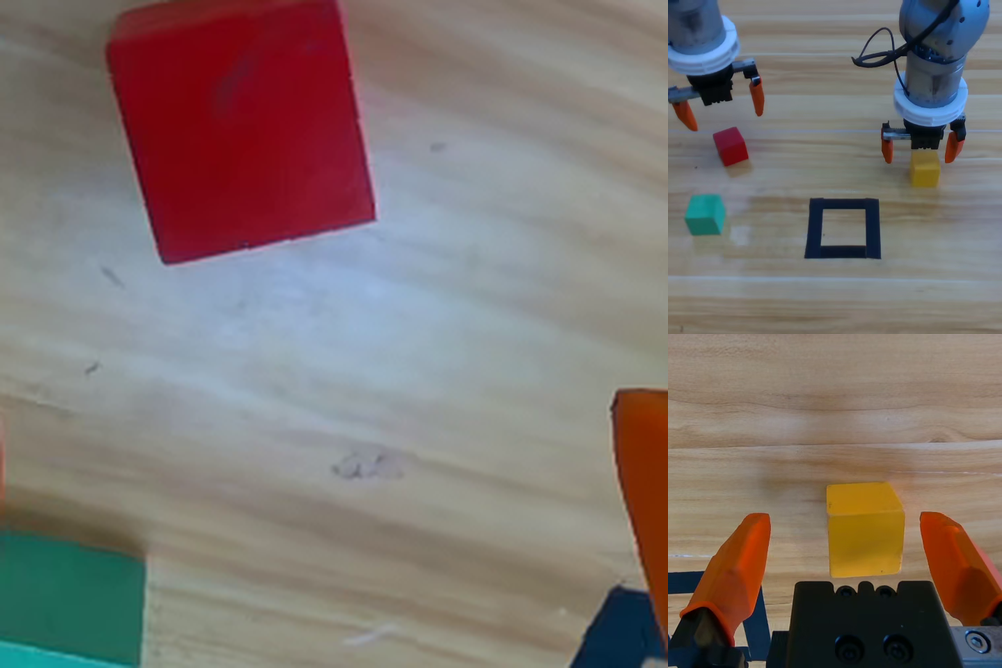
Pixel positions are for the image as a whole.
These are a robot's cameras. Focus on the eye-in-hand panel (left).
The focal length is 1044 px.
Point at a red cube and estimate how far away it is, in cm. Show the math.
Position in the image: (238, 120)
Edge pixels: (130, 143), (354, 92)
Size in the image = √((354 - 130)² + (143 - 92)²) = 230 px
Real size ≈ 3.9 cm
Distance from the camera = focal length · real size / size in the image = 1044 · 3.9 / 230 = 17.7 cm
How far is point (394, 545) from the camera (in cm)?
26.6
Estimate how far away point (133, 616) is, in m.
0.244
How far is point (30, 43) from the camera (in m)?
0.207
